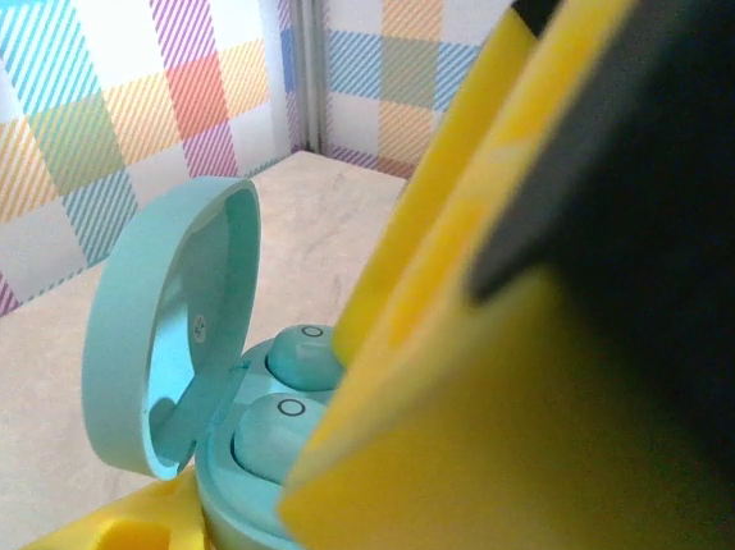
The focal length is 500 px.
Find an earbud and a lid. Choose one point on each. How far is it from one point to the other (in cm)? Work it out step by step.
Earbud: pixel (302, 361), depth ≈ 9.3 cm
Lid: pixel (196, 265), depth ≈ 9.0 cm
Gap across the image ≈ 2.6 cm
Depth gap = 9.3 - 9.0 = 0.3 cm
Distance = sqrt(gap across the image^2 + depth gap^2) = sqrt(2.6^2 + 0.3^2) = 2.6 cm
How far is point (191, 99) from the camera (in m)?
0.638
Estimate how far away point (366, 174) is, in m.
0.726
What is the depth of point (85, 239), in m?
0.582
